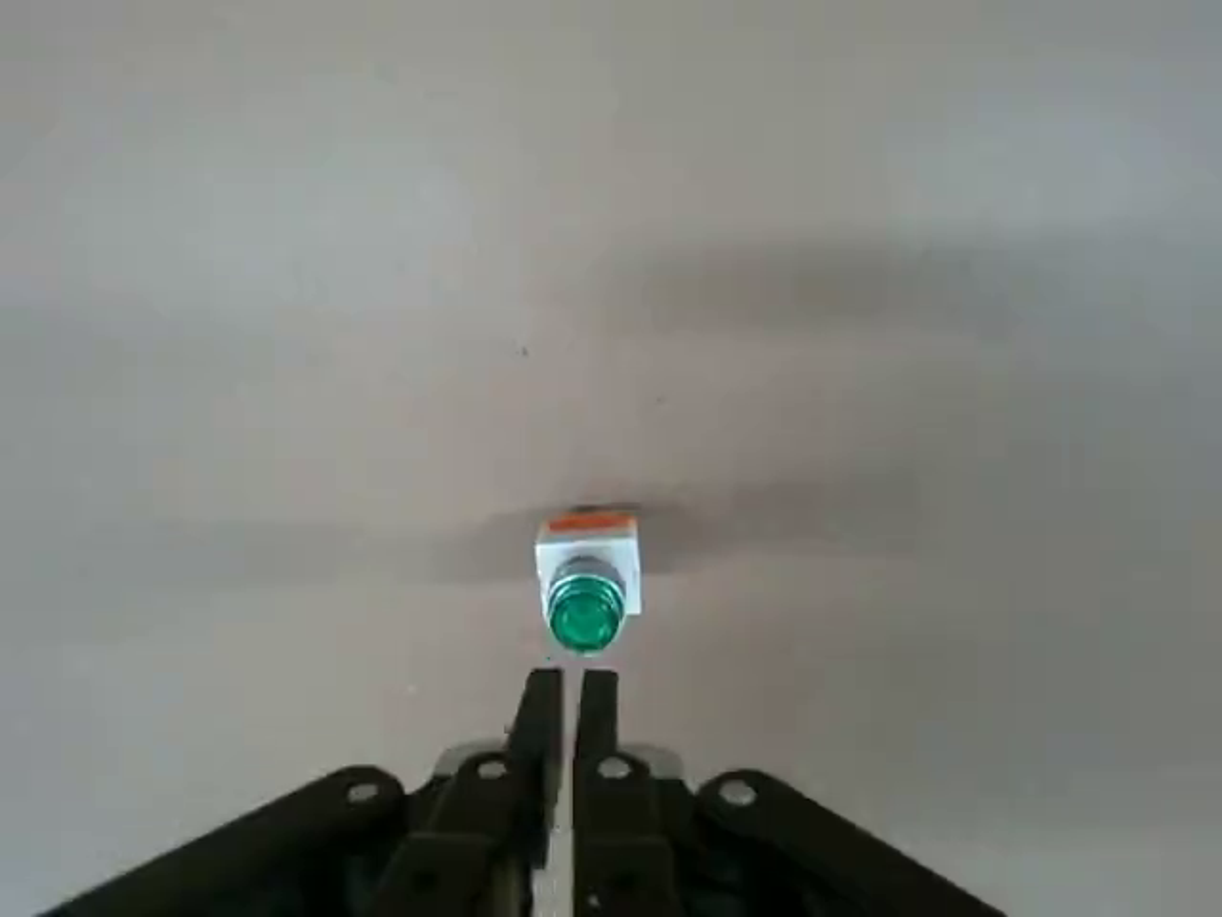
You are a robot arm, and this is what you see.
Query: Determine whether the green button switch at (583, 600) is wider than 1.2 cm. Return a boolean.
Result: True
